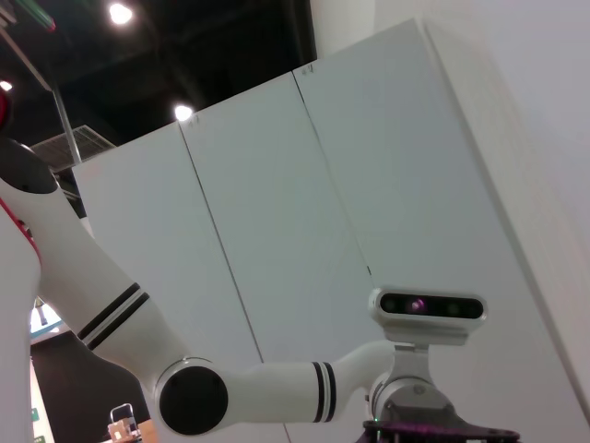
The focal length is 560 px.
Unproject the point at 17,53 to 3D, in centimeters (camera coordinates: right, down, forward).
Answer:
(-196.9, -118.7, 391.2)

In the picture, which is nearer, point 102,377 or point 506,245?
point 506,245

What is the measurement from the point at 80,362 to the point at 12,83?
290.1 centimetres

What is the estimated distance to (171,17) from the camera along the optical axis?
4.197 m

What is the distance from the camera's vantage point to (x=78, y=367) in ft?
18.834

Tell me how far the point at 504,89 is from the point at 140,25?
11.652 feet

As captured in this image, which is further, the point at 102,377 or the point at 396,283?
the point at 102,377

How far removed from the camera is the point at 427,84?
1617mm

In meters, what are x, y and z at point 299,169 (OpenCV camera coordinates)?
(-0.007, -0.165, 1.676)

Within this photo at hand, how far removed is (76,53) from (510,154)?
12.256 ft

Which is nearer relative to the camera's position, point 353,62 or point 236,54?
point 353,62

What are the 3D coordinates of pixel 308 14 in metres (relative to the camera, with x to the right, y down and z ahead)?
(0.050, -1.533, 4.104)

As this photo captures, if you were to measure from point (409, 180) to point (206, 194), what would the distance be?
614 mm

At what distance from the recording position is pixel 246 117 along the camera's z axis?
67.01 inches

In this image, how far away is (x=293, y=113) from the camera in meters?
1.682

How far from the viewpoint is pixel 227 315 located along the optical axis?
169.3 centimetres

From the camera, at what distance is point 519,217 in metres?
1.426

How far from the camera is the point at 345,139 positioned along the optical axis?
1.655 m

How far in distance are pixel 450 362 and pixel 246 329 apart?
1.964ft

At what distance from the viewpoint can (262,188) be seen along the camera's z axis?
5.550ft

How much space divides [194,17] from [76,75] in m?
1.036
